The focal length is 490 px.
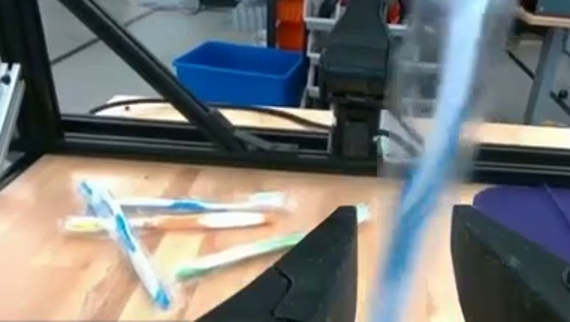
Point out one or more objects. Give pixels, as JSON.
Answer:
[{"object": "light blue toothbrush", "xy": [449, 65]}]

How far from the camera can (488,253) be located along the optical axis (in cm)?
7.8

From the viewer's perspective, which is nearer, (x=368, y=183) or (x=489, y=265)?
(x=489, y=265)

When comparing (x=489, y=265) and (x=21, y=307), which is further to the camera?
(x=21, y=307)

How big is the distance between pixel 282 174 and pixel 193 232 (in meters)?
0.132

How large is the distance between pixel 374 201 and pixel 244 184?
0.144 meters

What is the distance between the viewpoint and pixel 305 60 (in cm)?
242.7

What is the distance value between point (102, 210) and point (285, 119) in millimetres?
283

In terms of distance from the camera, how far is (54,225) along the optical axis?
0.481 m

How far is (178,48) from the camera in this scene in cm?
332.3

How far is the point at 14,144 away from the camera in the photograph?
583 mm

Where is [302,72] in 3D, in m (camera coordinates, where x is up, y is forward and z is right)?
(0.440, 2.402, 0.097)

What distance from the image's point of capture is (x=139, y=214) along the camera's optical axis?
48.9 cm

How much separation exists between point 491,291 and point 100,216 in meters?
0.451

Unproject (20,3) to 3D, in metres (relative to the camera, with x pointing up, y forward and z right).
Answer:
(0.159, 0.519, -0.264)

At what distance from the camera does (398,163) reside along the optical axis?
0.549 meters

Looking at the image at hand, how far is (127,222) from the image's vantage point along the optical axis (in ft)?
1.526

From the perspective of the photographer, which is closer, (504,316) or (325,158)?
(504,316)
